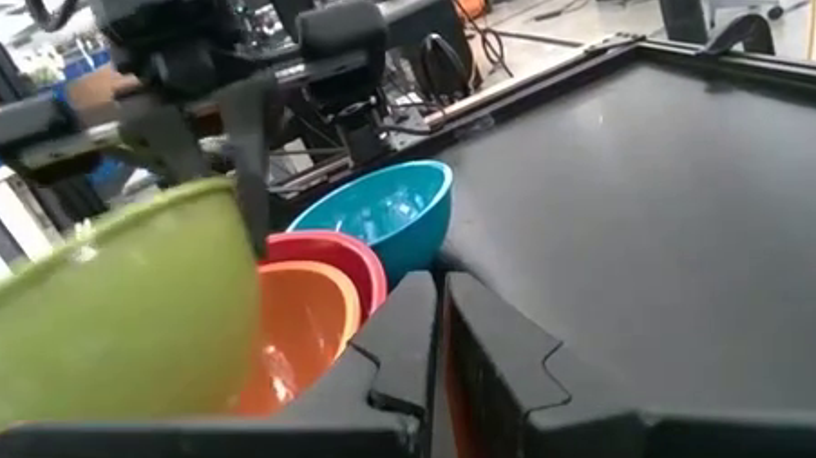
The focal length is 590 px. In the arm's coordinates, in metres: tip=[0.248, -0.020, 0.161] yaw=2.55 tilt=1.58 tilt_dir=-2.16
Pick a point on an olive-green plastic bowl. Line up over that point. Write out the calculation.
Olive-green plastic bowl: at (107, 337)
Going straight down, the gripper lands: below the picture
Offset right in the picture: about -0.102 m
Offset up in the picture: about 0.055 m
Picture right, in the arm's axes = (cos(yaw), sin(yaw)) = (cos(2.55), sin(2.55)) = (-0.830, 0.558)
Picture up, in the arm's axes = (-sin(yaw), cos(yaw)) = (-0.558, -0.830)
Move = offset right * picture right + offset up * picture up = -0.102 * (-0.830, 0.558) + 0.055 * (-0.558, -0.830) = (0.054, -0.103) m
Target = tip + move = (0.248, -0.020) + (0.054, -0.103) = (0.302, -0.123) m
Length of the move = sqrt(0.054^2 + (-0.103)^2) = 0.116 m
Lined up before the move (within 0.02 m)? 0.116 >= 0.02, so no
